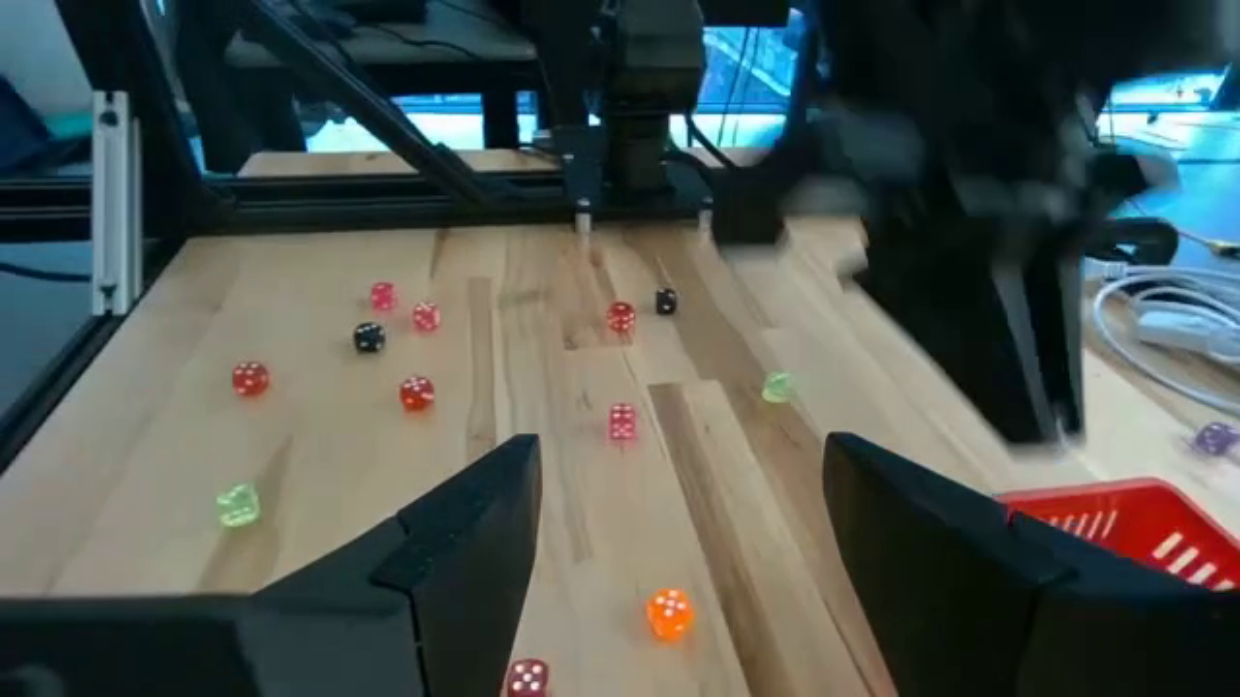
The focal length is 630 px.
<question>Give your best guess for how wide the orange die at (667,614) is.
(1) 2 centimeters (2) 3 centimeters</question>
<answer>(1)</answer>
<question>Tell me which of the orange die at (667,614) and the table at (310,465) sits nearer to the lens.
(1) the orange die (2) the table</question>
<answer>(1)</answer>
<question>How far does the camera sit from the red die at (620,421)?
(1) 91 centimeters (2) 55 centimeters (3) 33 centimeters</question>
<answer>(3)</answer>
